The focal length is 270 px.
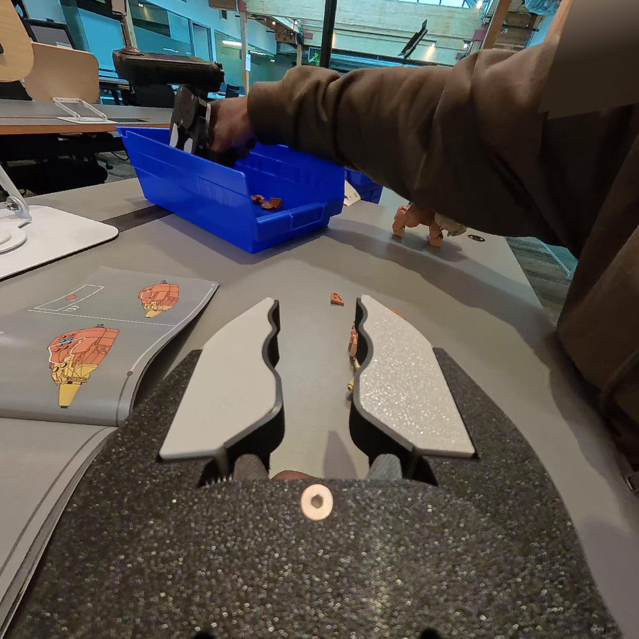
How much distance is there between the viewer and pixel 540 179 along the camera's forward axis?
0.286m

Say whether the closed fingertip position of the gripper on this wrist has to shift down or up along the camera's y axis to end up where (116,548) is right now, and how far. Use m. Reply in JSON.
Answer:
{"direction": "down", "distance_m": 0.050}

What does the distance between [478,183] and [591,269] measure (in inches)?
6.08

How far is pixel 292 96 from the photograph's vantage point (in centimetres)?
37.1

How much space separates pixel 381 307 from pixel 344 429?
11.0 centimetres

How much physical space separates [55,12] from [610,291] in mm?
8298

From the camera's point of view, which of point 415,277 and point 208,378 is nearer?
point 208,378

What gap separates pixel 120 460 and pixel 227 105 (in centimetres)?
49.4

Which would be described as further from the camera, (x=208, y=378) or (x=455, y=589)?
(x=208, y=378)

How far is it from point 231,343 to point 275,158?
516 mm

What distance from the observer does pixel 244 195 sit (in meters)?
0.310

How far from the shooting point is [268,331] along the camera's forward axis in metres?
0.101

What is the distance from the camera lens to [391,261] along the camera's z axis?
415 mm

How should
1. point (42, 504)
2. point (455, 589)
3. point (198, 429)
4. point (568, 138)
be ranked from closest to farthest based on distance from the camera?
1. point (455, 589)
2. point (198, 429)
3. point (42, 504)
4. point (568, 138)

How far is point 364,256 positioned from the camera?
1.360ft

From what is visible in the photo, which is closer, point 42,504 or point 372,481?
point 372,481

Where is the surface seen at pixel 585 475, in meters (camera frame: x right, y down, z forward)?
(0.185, 0.109, 0.187)

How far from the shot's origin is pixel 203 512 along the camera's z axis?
4.8 centimetres

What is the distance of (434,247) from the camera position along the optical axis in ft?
1.590

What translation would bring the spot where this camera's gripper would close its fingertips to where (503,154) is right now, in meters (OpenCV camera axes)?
(0.205, -0.173, 0.153)

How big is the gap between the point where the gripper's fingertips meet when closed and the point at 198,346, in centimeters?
13.6

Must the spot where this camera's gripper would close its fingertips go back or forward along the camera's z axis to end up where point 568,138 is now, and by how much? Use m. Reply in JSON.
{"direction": "forward", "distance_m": 0.109}

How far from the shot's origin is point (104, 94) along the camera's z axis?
4.905 metres

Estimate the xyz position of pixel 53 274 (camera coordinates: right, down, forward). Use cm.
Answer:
(-27.3, -4.6, 27.5)

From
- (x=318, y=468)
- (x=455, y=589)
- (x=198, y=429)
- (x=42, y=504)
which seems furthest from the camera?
(x=318, y=468)

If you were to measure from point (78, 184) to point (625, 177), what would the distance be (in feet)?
8.000

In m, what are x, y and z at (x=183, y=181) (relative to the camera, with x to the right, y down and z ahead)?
(-0.187, -0.190, 0.369)
